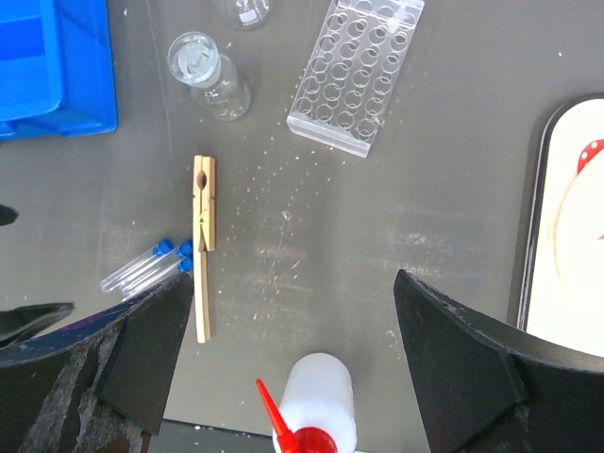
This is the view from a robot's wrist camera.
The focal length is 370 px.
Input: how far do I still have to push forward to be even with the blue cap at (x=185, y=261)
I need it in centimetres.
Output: About 12.4 centimetres.
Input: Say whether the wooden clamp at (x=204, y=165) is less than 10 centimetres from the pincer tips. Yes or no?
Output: No
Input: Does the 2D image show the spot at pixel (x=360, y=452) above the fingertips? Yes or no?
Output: No.
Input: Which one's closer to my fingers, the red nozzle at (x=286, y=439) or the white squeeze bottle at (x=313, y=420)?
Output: The red nozzle is the closer one.
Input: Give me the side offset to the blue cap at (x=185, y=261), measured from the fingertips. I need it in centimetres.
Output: About 10.7 centimetres left.
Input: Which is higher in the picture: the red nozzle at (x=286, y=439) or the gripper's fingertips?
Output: In the picture, the gripper's fingertips appear higher than the red nozzle at (x=286, y=439).
